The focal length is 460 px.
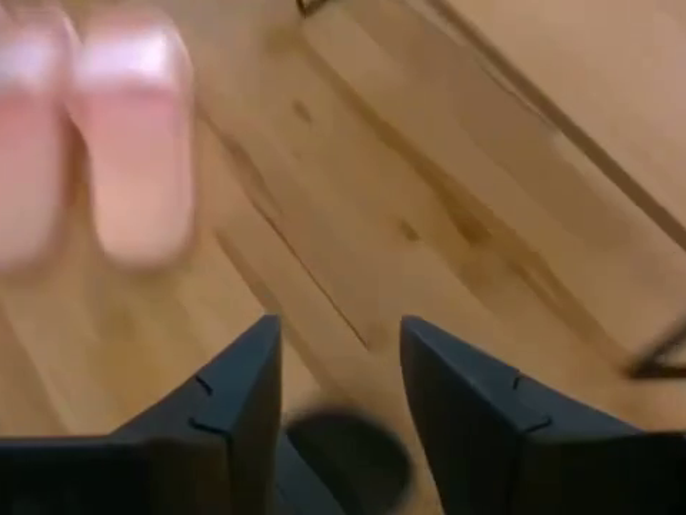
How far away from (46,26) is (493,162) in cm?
42.7

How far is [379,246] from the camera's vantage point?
14.64 inches

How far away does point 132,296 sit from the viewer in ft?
1.204

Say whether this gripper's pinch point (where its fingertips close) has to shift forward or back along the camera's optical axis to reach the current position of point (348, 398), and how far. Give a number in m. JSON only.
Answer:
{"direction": "forward", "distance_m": 0.232}

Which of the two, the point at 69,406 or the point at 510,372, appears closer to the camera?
the point at 510,372

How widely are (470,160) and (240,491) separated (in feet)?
1.188

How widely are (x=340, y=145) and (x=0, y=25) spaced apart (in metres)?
0.347

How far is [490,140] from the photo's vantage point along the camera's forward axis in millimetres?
394

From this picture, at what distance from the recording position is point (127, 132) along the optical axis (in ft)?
1.287

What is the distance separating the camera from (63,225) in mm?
387

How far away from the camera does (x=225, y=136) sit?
405 mm

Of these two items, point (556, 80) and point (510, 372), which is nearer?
point (510, 372)

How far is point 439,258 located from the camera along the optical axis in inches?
14.49

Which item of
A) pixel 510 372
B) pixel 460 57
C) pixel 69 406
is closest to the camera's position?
pixel 510 372

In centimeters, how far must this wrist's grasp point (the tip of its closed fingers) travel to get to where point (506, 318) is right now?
27.2

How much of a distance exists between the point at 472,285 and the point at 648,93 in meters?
0.220

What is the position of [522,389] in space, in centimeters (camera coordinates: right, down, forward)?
(2.6, 1.9, 7.0)

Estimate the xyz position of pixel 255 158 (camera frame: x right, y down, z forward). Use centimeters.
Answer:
(-7.7, -8.6, 39.8)

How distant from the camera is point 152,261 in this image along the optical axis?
0.374m

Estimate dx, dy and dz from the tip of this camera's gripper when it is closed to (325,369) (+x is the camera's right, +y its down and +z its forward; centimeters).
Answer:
(-1.6, 6.5, 23.7)

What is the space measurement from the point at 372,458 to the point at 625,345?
19.8 cm

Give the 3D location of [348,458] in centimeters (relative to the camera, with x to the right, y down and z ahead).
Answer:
(0.3, 14.0, 32.4)

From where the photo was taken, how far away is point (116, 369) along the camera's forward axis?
1.151ft

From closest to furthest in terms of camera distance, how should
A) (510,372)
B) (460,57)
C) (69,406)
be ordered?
(510,372)
(69,406)
(460,57)

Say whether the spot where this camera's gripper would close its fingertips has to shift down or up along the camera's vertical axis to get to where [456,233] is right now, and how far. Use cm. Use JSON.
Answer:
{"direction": "up", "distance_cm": 3.7}

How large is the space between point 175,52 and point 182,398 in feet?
1.352
